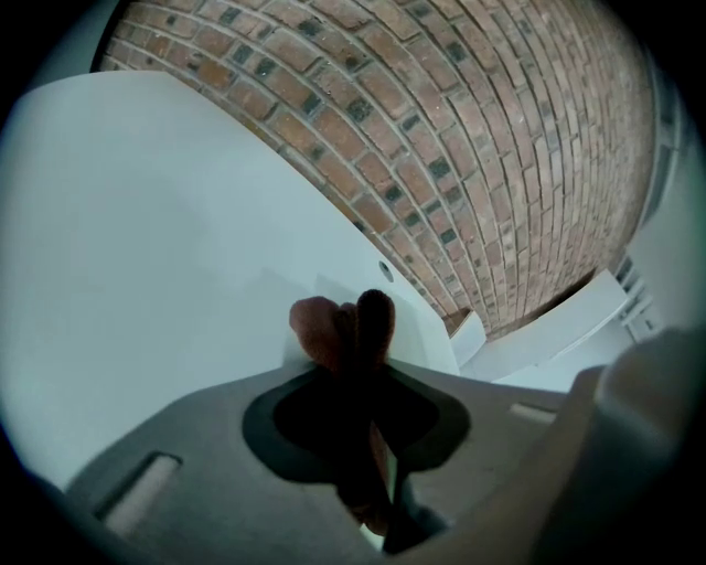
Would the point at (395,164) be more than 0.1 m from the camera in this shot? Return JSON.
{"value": true}
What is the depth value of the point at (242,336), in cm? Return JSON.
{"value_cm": 10.0}
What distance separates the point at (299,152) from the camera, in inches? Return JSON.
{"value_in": 10.9}
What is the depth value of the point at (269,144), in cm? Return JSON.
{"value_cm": 25.8}
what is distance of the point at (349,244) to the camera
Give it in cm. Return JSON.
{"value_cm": 30.6}
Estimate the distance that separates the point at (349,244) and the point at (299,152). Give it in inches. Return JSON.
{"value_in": 8.5}
